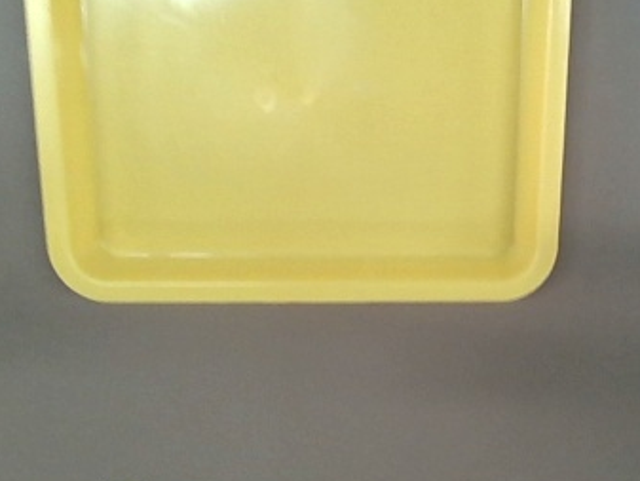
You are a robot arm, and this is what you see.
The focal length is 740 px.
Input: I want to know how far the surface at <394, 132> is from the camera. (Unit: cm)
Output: The surface at <394, 132> sits about 50.0 centimetres away.
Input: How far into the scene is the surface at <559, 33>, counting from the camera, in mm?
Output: About 460 millimetres.
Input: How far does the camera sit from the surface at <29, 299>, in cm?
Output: About 54.5 centimetres from the camera.
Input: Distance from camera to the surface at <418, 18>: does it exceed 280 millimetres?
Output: yes
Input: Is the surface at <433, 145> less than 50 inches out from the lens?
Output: yes
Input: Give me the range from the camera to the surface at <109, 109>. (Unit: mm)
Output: 512 millimetres.
